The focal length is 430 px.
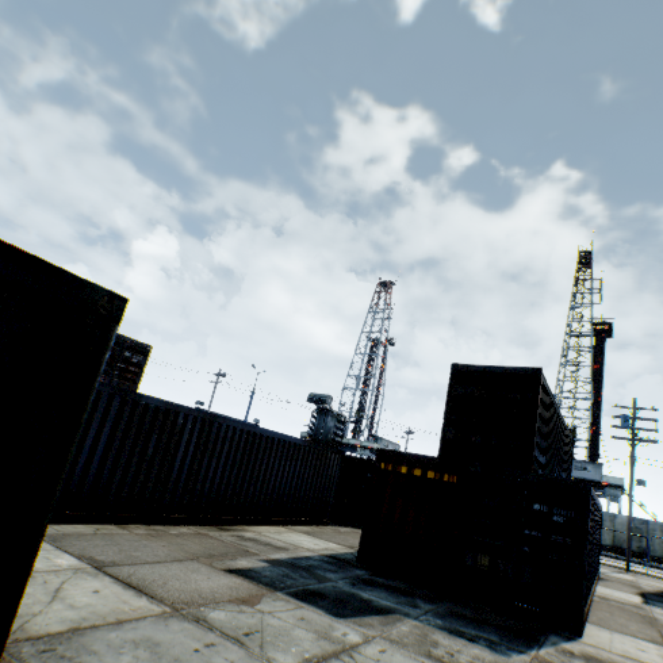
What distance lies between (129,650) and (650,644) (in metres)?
10.1

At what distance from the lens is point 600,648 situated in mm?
7243

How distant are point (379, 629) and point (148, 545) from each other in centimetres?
500

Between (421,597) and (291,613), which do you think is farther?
(421,597)

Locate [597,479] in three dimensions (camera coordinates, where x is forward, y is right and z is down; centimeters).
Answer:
(4037, 2649, 1513)

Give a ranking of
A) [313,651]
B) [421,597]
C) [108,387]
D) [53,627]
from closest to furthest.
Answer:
[53,627]
[313,651]
[421,597]
[108,387]

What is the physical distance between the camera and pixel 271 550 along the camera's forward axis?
10.4 meters

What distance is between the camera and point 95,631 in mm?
4612

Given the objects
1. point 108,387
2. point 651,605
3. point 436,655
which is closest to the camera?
point 436,655

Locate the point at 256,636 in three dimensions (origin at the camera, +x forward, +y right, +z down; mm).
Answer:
(5185, -931, 3874)

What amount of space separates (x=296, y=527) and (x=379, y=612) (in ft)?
27.7

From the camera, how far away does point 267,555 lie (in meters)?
9.70

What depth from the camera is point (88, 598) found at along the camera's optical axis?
215 inches

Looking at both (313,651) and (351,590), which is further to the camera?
(351,590)

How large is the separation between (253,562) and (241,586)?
1875mm

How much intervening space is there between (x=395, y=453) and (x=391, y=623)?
16.5 ft

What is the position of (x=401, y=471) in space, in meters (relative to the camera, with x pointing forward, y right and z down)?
(11.11, 1.87, 3.83)

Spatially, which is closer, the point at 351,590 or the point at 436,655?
the point at 436,655

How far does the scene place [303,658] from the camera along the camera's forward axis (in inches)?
189

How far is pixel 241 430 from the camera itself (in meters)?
13.1

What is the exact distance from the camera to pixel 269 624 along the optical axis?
5.65 metres

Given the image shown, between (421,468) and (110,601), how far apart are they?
7.46m

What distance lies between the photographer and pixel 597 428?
46.5 metres
